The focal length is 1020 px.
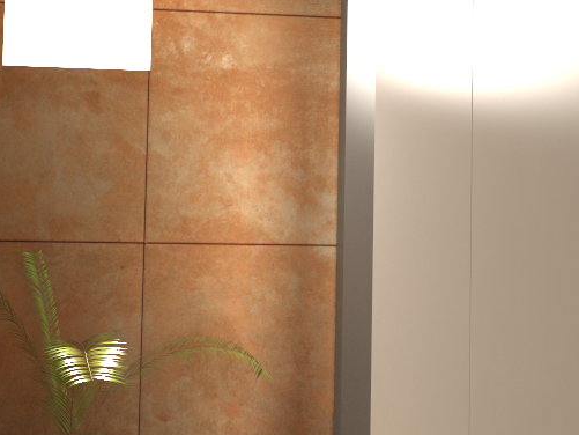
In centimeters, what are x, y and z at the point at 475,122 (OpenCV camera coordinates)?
(35, -18, 193)

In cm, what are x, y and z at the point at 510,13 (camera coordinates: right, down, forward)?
(38, -35, 175)

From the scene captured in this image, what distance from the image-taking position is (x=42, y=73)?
4.16 meters

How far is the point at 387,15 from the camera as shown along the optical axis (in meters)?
2.61

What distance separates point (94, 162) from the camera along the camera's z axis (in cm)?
420

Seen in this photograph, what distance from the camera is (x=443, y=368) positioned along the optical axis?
6.98 feet

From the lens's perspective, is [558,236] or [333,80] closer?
[558,236]

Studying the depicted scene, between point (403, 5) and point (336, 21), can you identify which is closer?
point (403, 5)

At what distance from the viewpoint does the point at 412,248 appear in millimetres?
2367

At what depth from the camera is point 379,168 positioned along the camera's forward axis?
2682 mm

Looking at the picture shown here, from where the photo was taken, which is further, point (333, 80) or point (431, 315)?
point (333, 80)

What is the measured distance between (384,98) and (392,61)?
4.6 inches

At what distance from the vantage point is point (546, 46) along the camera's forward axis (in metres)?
1.60

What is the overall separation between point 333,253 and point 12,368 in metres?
1.39

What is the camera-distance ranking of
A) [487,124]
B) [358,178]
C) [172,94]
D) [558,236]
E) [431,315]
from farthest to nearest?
[172,94] > [358,178] > [431,315] > [487,124] > [558,236]

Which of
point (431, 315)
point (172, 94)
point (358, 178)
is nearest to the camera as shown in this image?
point (431, 315)

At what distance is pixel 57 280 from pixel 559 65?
3.01 m

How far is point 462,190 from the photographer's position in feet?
6.58

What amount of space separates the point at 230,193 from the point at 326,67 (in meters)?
0.67

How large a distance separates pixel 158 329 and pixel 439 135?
2356 millimetres

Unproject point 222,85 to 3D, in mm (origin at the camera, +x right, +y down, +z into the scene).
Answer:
(-282, -556, 4275)

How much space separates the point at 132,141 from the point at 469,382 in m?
2.54

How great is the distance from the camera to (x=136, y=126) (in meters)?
4.23
